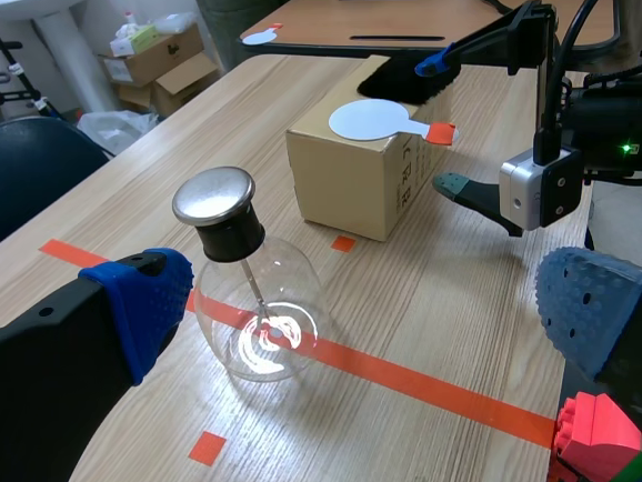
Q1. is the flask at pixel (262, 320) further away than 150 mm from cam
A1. yes

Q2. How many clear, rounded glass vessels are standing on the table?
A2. One vessel

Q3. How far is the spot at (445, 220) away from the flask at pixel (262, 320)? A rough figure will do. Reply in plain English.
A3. Looks like 224 mm.

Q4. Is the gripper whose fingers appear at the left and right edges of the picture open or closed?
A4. It is open.

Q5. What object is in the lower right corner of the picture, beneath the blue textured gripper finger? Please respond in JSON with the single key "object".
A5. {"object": "red toy building block"}

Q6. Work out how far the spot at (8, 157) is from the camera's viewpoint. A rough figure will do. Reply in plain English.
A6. Looks like 576 mm.

